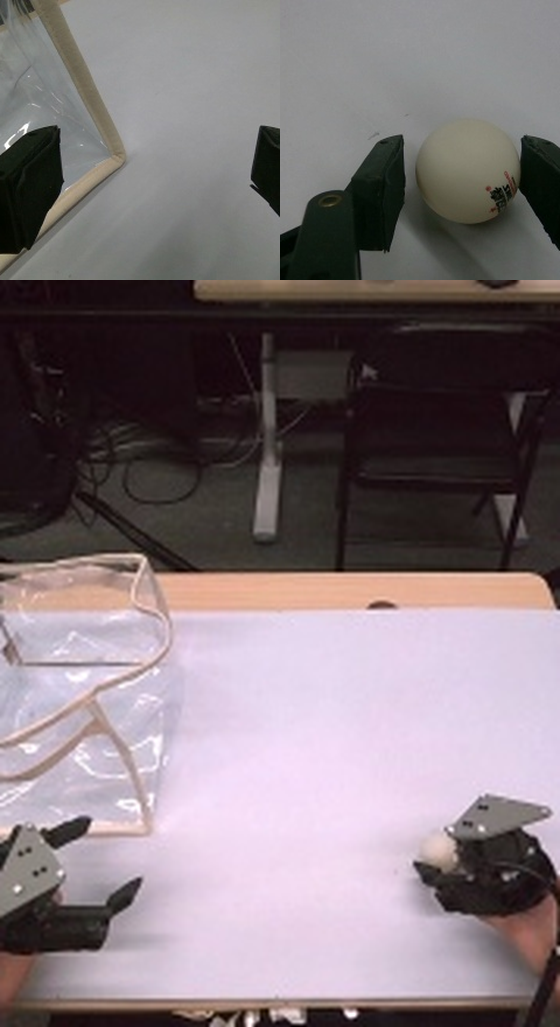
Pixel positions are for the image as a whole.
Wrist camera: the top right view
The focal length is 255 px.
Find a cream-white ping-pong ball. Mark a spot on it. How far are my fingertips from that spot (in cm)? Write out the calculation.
Where the fingertips would meet: pixel (461, 154), depth: about 11.2 cm
Cream-white ping-pong ball: pixel (466, 169), depth: about 7.5 cm
Ahead = object depth - fingertip depth = 7.5 - 11.2 = -3.7 cm
Right of the fingertips: about -0.2 cm
Down from the fingertips: about 0.2 cm
Distance = sqrt(ahead^2 + right^2 + down^2) = sqrt((-3.7)^2 + (-0.2)^2 + 0.2^2) = 3.7 cm
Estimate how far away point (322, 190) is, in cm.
10.9
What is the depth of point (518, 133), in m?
0.127
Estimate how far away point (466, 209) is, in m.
0.075
